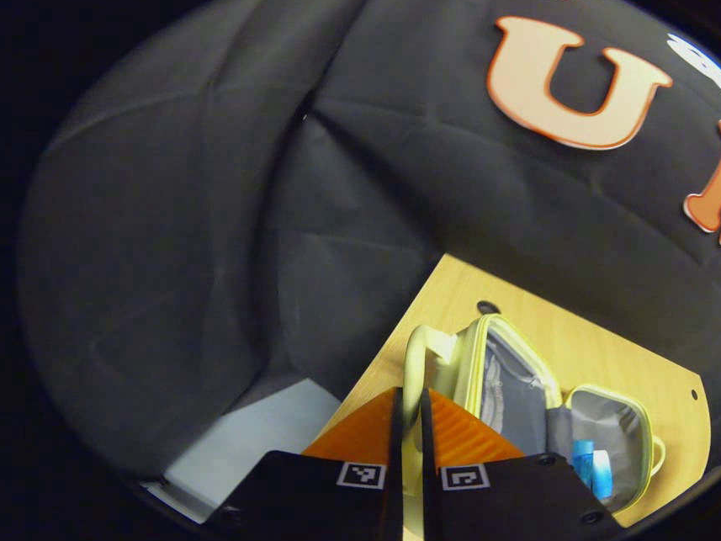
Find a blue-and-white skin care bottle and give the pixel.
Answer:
(592, 464)

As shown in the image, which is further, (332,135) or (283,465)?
(332,135)

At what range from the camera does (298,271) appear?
0.716 m

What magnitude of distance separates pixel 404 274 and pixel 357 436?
60.6cm

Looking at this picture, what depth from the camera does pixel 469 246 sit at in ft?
1.885

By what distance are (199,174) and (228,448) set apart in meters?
0.840

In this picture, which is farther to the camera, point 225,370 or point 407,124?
point 225,370

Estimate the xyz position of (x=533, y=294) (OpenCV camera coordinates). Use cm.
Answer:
(42.0, 6.7, 55.7)

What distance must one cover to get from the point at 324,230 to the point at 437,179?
1.008 feet

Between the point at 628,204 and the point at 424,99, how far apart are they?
18.13 inches

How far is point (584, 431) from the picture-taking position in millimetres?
241

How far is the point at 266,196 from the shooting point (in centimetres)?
57.0

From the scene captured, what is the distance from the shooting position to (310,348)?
0.826 meters

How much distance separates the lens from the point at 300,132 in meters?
0.532

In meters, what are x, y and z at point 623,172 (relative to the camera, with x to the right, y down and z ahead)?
(0.455, -0.213, 0.275)

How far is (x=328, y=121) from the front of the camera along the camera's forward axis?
515 millimetres

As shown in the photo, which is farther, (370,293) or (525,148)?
(370,293)

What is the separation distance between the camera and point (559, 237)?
1.424 ft
